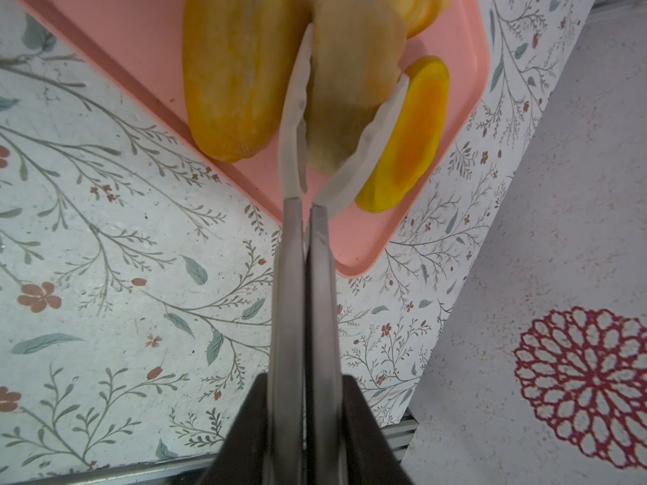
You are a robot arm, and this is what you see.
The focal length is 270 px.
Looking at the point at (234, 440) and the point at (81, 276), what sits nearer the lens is the point at (234, 440).
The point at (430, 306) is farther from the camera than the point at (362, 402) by 12.8 in.
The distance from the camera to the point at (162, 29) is 5.5 in.
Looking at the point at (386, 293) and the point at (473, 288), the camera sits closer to the point at (386, 293).
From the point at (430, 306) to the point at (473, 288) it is 5.8 in.
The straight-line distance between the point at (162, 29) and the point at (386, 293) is 12.0 in.
